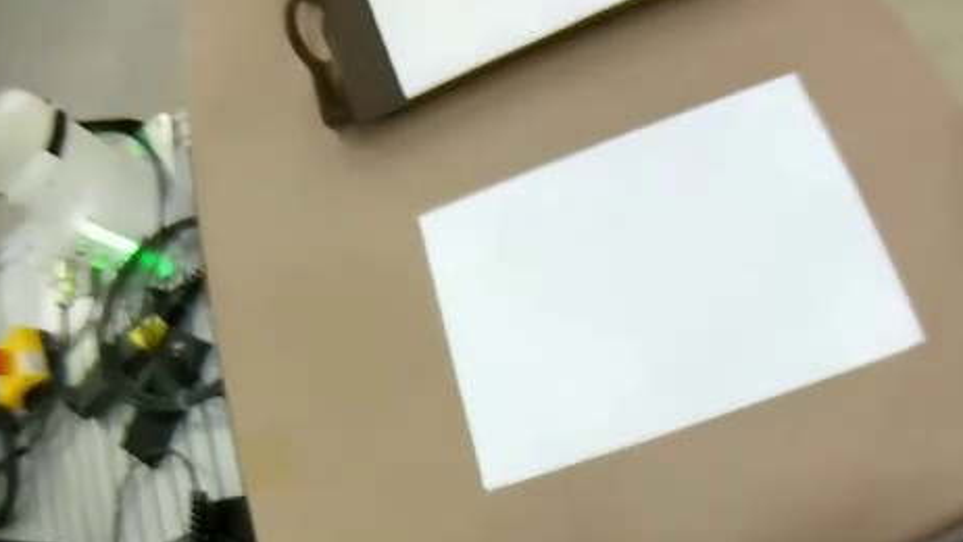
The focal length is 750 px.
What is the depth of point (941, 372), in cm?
41.2
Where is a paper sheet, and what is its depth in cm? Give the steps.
Pixel: (686, 272)
Edge pixels: (450, 351), (863, 207)
Size in the image = sqrt((863 - 450)**2 + (351 - 207)**2) = 437 px
Physical size ~ 29.7 cm
Depth = focal length * physical size / size in the image = 750 * 29.7 / 437 = 51.0 cm
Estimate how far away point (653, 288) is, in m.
0.484
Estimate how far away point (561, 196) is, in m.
0.522
